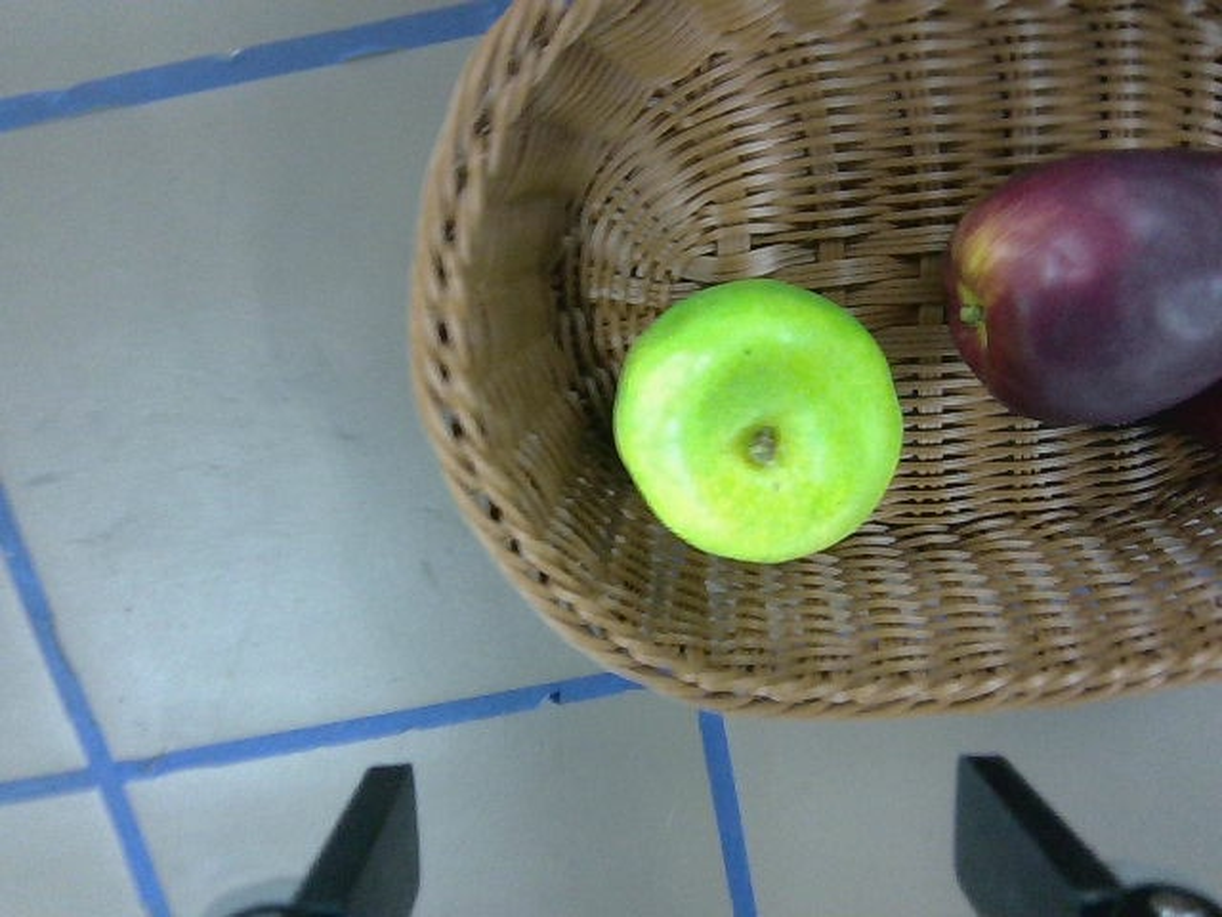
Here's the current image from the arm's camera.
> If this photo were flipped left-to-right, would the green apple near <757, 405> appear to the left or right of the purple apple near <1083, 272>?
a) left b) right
b) right
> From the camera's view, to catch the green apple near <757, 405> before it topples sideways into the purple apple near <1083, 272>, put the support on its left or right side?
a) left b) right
b) right
